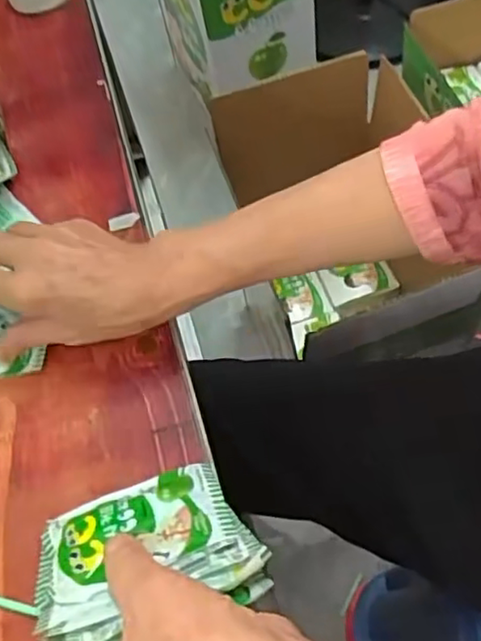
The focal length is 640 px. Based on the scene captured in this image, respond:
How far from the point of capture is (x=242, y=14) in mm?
1105

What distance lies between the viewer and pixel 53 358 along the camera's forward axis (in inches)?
17.68

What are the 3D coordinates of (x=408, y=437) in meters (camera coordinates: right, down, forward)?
(0.115, 0.080, 0.441)

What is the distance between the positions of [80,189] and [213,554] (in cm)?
32.2

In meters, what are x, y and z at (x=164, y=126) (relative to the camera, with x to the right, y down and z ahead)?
(-0.165, -0.421, 1.372)

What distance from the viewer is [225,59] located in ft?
3.847

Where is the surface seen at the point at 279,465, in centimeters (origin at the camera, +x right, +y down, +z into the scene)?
(2.8, 10.3, 46.2)

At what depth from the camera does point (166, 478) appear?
0.384 meters

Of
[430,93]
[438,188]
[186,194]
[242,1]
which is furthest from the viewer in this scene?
[186,194]

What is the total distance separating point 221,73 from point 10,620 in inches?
40.99

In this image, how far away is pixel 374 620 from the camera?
2.573 ft

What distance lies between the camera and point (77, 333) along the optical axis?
419mm

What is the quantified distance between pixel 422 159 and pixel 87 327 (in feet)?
0.751

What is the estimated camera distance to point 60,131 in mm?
554

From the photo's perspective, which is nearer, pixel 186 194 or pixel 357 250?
pixel 357 250

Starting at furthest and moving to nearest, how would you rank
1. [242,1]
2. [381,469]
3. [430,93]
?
[242,1] → [430,93] → [381,469]

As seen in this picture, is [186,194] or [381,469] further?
[186,194]

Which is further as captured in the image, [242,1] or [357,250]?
[242,1]

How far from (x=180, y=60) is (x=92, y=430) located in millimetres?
1196

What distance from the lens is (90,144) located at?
53.7 centimetres

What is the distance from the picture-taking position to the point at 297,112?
0.787 m

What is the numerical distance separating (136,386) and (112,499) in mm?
80
